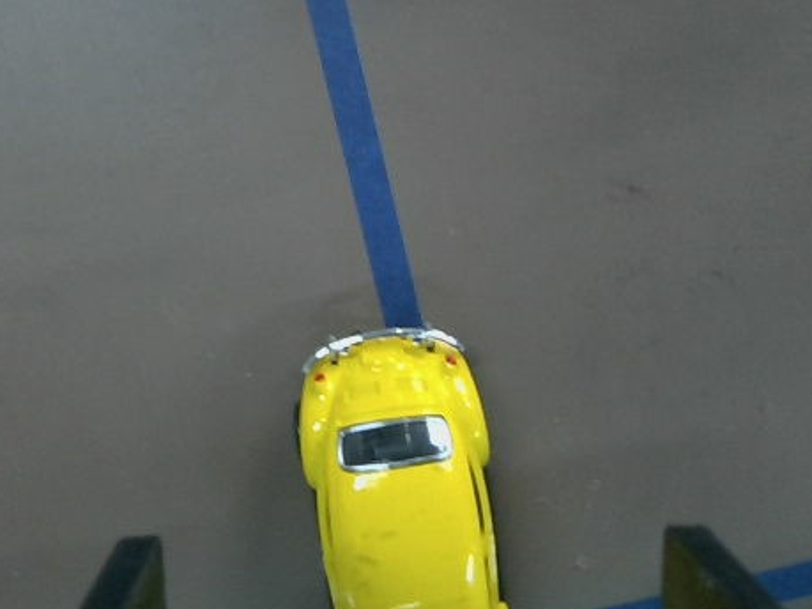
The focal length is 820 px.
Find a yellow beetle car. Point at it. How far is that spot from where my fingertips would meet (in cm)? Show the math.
Where the fingertips would meet: at (409, 555), depth ≈ 16.0 cm
Yellow beetle car: at (391, 434), depth ≈ 19.0 cm
Ahead = object depth − fingertip depth = 19.0 − 16.0 = 3.0 cm
Right of the fingertips ≈ -0.2 cm
Down from the fingertips ≈ -1.7 cm
Straight-line distance = √(ahead² + right² + down²) = √(3.0² + (-0.2)² + (-1.7)²) = 3.5 cm
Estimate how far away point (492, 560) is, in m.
0.198
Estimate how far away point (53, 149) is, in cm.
22.0
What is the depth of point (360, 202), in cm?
21.9
